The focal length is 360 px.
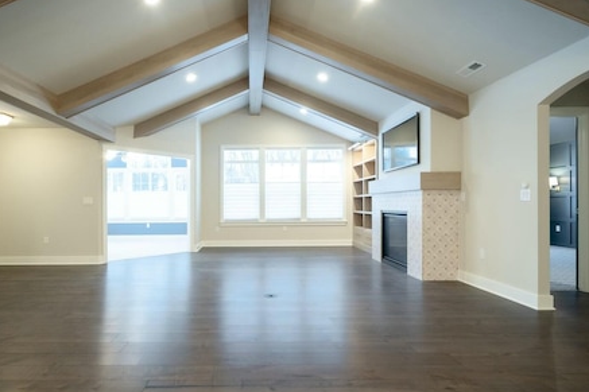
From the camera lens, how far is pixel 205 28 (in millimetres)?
4699

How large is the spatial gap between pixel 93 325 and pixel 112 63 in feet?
10.7

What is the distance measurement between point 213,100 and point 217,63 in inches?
56.4

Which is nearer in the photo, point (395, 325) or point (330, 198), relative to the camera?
point (395, 325)

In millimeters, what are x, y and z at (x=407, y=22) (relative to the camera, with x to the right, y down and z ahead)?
(1141, -1802, 4032)

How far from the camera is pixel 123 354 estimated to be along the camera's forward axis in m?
2.40

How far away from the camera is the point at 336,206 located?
9.41 metres

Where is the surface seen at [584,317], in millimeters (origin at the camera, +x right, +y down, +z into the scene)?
(2675, 1149, 3707)

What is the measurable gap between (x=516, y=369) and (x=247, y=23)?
4.65m

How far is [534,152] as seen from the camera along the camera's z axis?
13.3 feet

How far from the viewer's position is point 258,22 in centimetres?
446

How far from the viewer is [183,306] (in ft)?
12.0

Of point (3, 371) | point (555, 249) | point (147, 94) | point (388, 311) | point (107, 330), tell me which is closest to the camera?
point (3, 371)

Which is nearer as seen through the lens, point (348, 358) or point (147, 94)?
point (348, 358)

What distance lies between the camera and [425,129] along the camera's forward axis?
216 inches

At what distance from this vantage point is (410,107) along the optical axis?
6014 millimetres

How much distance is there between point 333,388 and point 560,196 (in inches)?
389

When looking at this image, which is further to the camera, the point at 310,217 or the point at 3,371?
the point at 310,217

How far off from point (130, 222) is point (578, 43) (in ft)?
40.0

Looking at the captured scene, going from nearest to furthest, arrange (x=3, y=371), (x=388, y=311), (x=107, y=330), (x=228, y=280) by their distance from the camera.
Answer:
(x=3, y=371) < (x=107, y=330) < (x=388, y=311) < (x=228, y=280)

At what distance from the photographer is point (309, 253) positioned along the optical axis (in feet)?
25.7

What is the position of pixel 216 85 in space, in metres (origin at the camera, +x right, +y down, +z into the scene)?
(-1.58, -2.16, 7.07)

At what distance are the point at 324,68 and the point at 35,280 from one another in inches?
215
